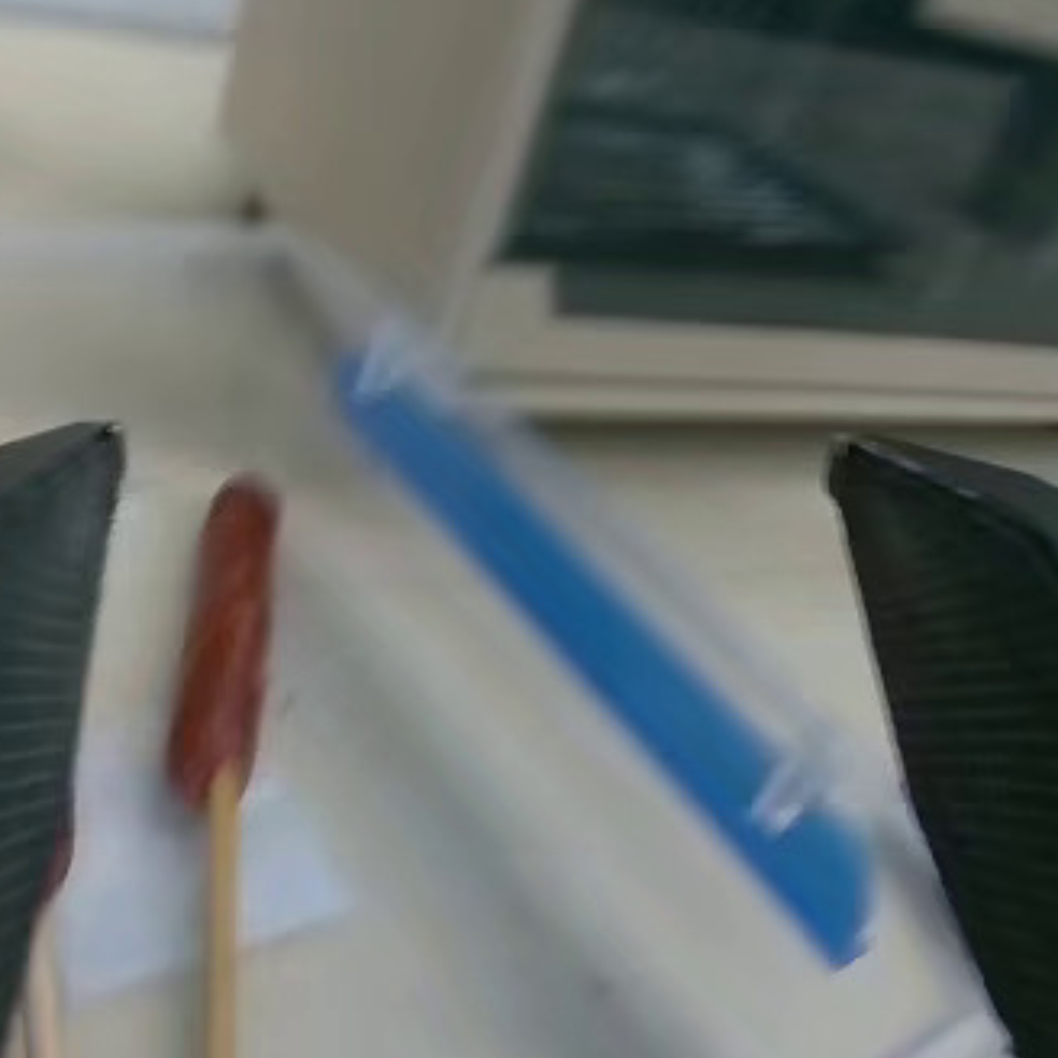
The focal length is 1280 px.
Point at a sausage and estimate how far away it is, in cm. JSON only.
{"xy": [214, 730], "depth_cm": 21.9}
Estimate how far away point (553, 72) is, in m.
0.288
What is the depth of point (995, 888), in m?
0.077
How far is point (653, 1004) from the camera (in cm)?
19.9
